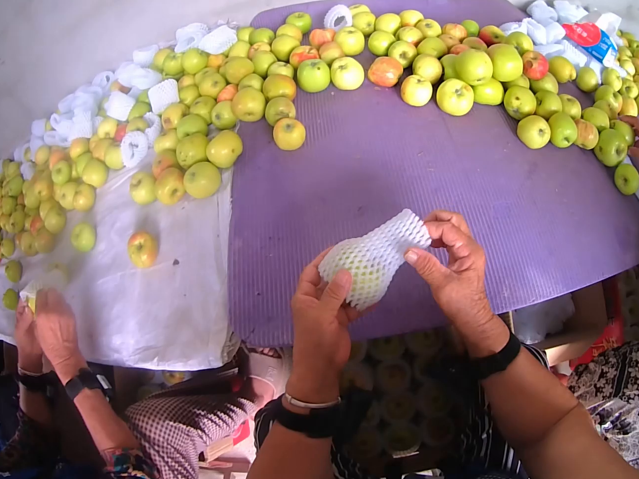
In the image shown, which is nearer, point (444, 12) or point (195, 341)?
point (195, 341)

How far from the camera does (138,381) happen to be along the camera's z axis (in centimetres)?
63.6

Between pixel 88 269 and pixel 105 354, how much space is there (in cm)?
19.1

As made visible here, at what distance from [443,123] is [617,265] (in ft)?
1.357

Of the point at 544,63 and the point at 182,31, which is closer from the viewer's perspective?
the point at 544,63

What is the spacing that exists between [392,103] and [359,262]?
35.8 cm

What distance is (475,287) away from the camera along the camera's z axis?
0.268 metres

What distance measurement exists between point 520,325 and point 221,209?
0.736 m

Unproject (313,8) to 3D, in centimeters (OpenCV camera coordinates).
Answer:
(-2.8, -60.8, 63.4)

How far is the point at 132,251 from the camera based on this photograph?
17.66 inches

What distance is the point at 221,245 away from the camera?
0.471m

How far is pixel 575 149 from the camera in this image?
0.419 m

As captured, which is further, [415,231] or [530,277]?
[530,277]

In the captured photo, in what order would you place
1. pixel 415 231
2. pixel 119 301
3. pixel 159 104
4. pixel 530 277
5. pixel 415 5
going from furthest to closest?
pixel 415 5 → pixel 159 104 → pixel 119 301 → pixel 530 277 → pixel 415 231

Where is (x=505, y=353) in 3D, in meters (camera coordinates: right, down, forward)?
(0.191, 0.122, 0.258)

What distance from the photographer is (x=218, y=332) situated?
0.395 m

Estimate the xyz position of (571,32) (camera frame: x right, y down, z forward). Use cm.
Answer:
(66.1, -55.3, 44.9)

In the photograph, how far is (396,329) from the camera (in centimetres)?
37.2

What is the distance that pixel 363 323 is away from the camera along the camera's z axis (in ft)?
1.237

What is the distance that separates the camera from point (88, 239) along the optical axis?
0.503 meters

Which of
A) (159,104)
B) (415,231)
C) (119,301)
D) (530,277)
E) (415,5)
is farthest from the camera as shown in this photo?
(415,5)

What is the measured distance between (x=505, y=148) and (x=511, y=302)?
0.899 feet

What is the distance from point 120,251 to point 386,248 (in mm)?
498
